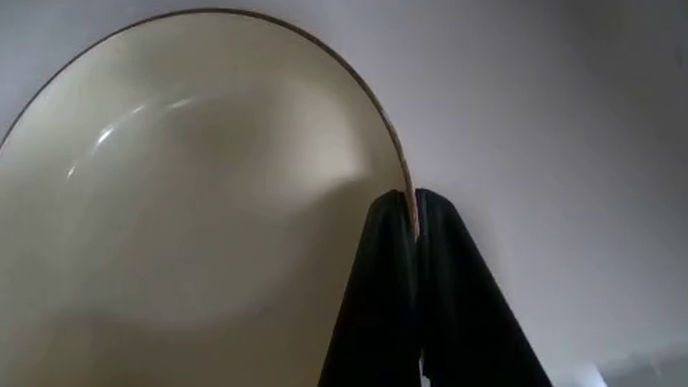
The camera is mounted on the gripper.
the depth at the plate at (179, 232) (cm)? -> Approx. 16.9 cm.
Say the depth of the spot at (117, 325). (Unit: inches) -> Approx. 6.5 in.
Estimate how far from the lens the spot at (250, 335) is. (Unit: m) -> Approx. 0.159 m.
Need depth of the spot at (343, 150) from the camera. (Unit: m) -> Approx. 0.150 m.
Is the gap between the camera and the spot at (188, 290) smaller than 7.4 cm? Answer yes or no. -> No.
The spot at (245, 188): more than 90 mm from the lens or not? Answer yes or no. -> Yes.
